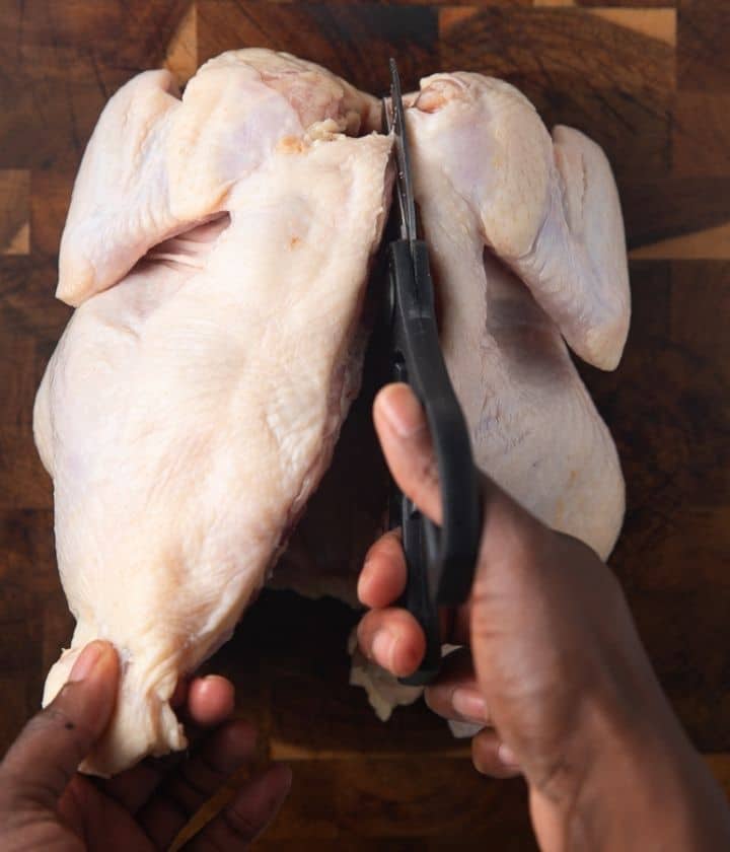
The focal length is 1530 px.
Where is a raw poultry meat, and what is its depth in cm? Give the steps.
Pixel: (202, 359)
Opposite edges: (111, 770), (268, 55)
Span in the image = √((268 − 111)² + (770 − 55)²) = 732 px
Physical span ≈ 26.0 cm
Distance from the camera = focal length × physical span ÷ span in the image = 1530 × 26.0 ÷ 732 = 54.3 cm
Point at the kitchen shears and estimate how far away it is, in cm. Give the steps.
Pixel: (443, 419)
Opposite edges: (392, 59), (433, 678)
Span in the image = √((433 − 392)² + (678 − 59)²) = 620 px
Physical span ≈ 20.5 cm
Distance from the camera = focal length × physical span ÷ span in the image = 1530 × 20.5 ÷ 620 = 50.6 cm
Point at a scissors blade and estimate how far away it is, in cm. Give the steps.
Pixel: (402, 156)
Opposite edges: (391, 59), (410, 241)
Span in the image = √((410 − 391)² + (241 − 59)²) = 183 px
Physical span ≈ 6.7 cm
Distance from the camera = focal length × physical span ÷ span in the image = 1530 × 6.7 ÷ 183 = 56.0 cm
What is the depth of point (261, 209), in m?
0.549
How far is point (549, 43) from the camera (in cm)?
70.5
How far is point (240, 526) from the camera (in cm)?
52.0
